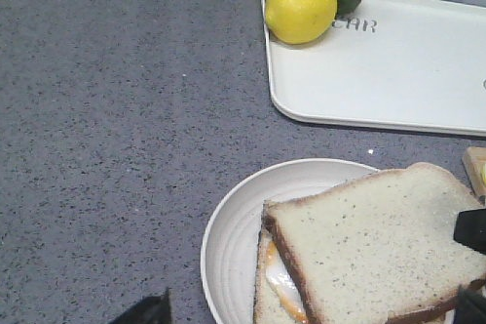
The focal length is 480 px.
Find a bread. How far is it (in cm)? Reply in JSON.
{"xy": [374, 261], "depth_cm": 31.0}
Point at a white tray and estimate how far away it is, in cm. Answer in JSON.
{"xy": [427, 65], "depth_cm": 55.1}
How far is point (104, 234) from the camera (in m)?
0.330
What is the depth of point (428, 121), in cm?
48.5
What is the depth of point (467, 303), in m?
0.102
